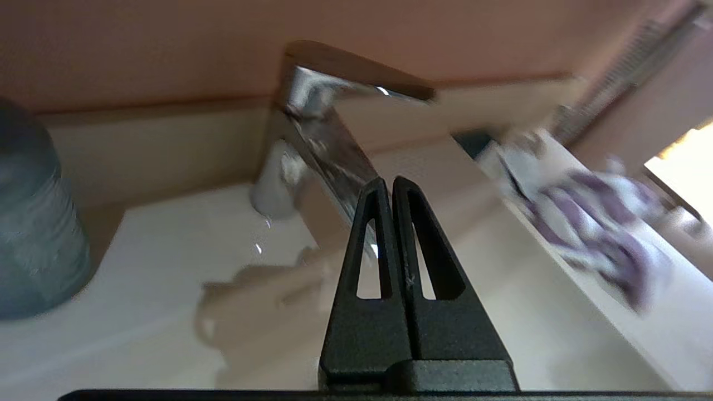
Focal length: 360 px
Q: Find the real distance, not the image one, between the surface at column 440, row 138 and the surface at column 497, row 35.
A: roughly 0.146 m
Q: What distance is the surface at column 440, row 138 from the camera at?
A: roughly 0.513 m
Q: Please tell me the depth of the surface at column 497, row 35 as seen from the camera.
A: roughly 0.431 m
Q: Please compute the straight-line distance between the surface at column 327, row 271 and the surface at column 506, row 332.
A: roughly 0.250 m
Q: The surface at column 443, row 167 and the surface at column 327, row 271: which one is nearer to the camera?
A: the surface at column 327, row 271
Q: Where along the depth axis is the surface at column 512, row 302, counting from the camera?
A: roughly 0.459 m
